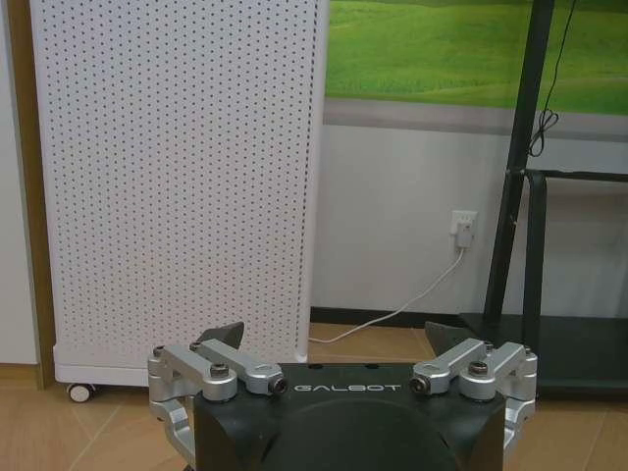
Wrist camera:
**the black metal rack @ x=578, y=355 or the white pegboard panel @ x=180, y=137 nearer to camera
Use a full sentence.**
The black metal rack @ x=578, y=355 and the white pegboard panel @ x=180, y=137 differ in depth, and the closer of them is the white pegboard panel.

